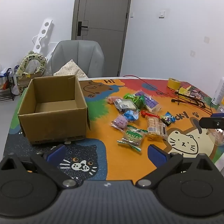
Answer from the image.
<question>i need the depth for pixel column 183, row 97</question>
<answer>approx. 65.0 centimetres</answer>
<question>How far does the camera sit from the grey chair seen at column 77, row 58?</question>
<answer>approx. 108.3 centimetres</answer>
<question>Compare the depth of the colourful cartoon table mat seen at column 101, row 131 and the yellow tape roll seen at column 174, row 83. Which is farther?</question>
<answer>the yellow tape roll</answer>
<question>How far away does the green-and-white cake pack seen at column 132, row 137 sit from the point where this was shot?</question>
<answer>approx. 32.7 centimetres</answer>
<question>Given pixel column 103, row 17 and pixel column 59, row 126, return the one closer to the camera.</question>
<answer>pixel column 59, row 126</answer>
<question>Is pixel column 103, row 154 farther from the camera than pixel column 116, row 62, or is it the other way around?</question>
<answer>pixel column 116, row 62</answer>
